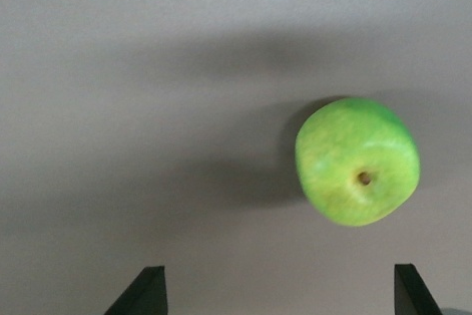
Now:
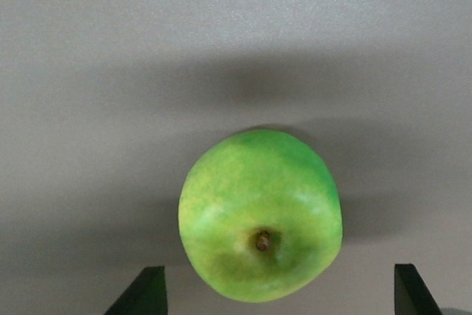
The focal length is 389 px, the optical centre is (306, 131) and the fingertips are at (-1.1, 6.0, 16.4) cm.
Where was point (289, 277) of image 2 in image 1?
[383, 204]
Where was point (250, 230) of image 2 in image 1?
[357, 170]
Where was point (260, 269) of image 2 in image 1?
[363, 198]
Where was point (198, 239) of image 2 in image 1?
[321, 176]
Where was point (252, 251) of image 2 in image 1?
[357, 185]
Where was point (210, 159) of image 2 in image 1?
[323, 119]
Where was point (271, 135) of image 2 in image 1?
[363, 101]
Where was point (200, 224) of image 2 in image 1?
[324, 165]
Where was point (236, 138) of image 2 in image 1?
[339, 104]
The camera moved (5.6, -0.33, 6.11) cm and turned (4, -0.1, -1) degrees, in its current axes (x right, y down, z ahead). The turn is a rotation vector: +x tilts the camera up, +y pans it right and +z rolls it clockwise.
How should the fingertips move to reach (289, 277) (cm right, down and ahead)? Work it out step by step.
In image 1: (383, 204)
Lens distortion: small
Corrected for the turn = (383, 204) rotated by (-4, 0.1, 1) degrees = (383, 234)
Disparity in x = 383 - 289 = 94 px
Pixels from centre = 383 - 306 = 77 px
Depth = (focal length * move right - pixels from centre * move ahead) / disparity = (389 * 5.6 - 77 * 6.11) / 94 = (2178.4 - 470.47) / 94 = 1707.93 / 94 = 18.2 cm
Right of the camera = (x - centre x) * depth / focal length = (289 - 306) * 18.2 / 389 = -0.8 cm
Down from the camera = (y - centre y) * depth / focal length = (277 - 131) * 18.2 / 389 = 6.8 cm
Offset = (right, down, depth) - fingertips = (-0.8, 6.8, 18.2) - (-1.1, 6.0, 16.4) = (0.3, 0.8, 1.8) cm
Between the fingers? no
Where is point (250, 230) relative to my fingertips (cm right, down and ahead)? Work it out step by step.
In image 1: (357, 170)
Lens distortion: small
Corrected for the turn = (357, 170) rotated by (-4, 0.1, 1) degrees = (357, 199)
Disparity in x = 357 - 250 = 107 px
Pixels from centre = 357 - 306 = 51 px
Depth = (focal length * move right - pixels from centre * move ahead) / disparity = (389 * 5.6 - 51 * 6.11) / 107 = (2178.4 - 311.61) / 107 = 1866.79 / 107 = 17.4 cm
Right of the camera = (x - centre x) * depth / focal length = (250 - 306) * 17.4 / 389 = -2.5 cm
Down from the camera = (y - centre y) * depth / focal length = (230 - 131) * 17.4 / 389 = 4.4 cm
Offset = (right, down, depth) - fingertips = (-2.5, 4.4, 17.4) - (-1.1, 6.0, 16.4) = (-1.4, -1.6, 1.0) cm
Between the fingers? maybe
